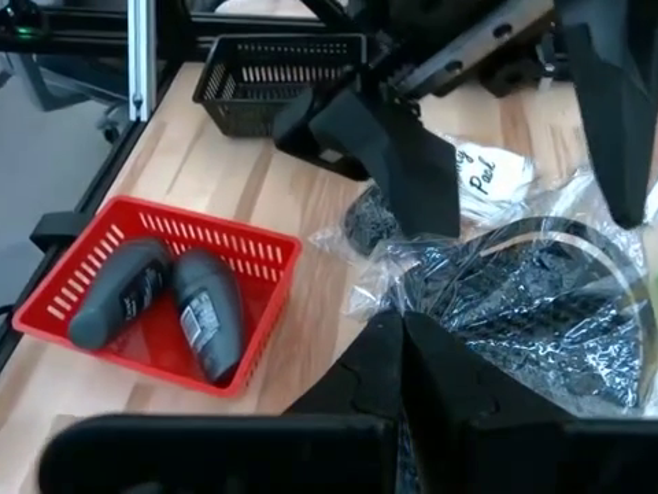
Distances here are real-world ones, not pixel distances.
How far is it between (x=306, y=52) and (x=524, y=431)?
1.642 feet

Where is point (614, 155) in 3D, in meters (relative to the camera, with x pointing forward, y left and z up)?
(0.104, -0.070, 0.022)

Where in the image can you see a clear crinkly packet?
(543, 309)

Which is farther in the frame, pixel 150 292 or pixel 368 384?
pixel 150 292

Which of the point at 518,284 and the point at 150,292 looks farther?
the point at 150,292

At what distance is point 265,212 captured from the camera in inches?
15.62

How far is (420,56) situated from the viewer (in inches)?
6.42

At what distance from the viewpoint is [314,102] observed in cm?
18.1

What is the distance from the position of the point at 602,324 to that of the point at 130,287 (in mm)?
260

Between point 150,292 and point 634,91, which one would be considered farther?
point 150,292

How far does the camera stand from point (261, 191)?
41.2 cm

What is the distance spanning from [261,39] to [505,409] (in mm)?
491

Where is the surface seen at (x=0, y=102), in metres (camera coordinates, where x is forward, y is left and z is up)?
(1.633, 1.151, 0.509)

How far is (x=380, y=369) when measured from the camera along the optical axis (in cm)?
7.2

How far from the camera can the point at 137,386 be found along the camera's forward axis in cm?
31.3

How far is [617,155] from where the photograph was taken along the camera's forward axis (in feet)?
0.339

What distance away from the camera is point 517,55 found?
0.525 ft

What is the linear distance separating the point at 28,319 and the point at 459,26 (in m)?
0.296
